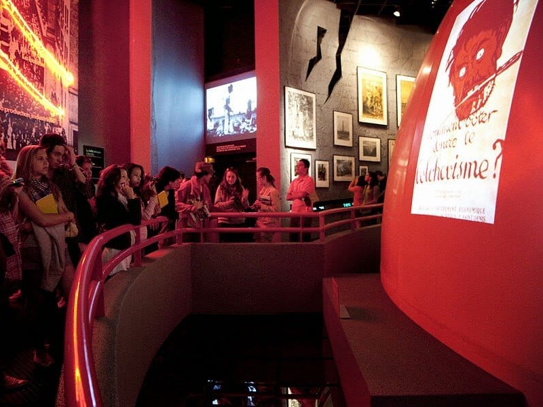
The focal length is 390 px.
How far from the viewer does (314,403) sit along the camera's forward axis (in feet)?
9.41

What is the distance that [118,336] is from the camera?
7.45 feet

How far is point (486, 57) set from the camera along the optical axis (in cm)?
245

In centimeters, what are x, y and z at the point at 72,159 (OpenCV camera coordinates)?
(-172, -38, 343)

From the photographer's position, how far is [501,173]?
6.89ft

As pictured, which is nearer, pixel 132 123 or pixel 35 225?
pixel 35 225

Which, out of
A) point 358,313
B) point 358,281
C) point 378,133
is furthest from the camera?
point 378,133

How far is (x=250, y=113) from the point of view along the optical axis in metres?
9.09

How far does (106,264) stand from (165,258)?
1523 millimetres

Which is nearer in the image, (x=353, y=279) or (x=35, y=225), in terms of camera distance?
(x=35, y=225)

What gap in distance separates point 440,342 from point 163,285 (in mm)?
2489

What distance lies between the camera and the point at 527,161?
1.98 m

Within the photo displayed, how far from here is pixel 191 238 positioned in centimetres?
544

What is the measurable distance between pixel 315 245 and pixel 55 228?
10.5 ft

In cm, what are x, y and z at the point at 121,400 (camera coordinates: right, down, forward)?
(-84, 111, 222)

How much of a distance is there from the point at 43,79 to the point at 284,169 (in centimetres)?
440

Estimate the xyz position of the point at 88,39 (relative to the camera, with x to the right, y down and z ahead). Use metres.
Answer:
(-3.79, -3.41, 8.19)

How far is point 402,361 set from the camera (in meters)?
2.27

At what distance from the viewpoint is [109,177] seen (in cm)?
336

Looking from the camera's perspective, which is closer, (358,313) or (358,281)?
(358,313)

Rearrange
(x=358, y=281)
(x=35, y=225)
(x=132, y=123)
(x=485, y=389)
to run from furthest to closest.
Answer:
1. (x=132, y=123)
2. (x=358, y=281)
3. (x=35, y=225)
4. (x=485, y=389)

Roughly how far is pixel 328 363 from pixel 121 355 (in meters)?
1.94

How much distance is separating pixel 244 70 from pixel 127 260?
664cm
